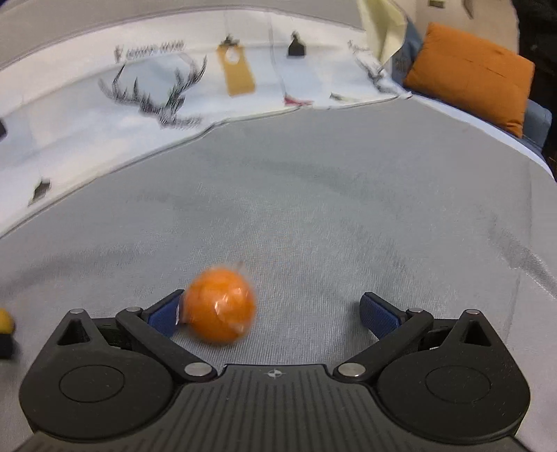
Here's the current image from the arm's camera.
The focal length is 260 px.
Would you mind estimating how wide the small orange at (x=219, y=300) is? 3.5 centimeters.
Estimate how far from the lens the orange cushion at (x=459, y=68) is. 67.4 centimeters.
Along the viewing direction, how far away is the small orange at (x=219, y=300)? 11.3 centimeters.
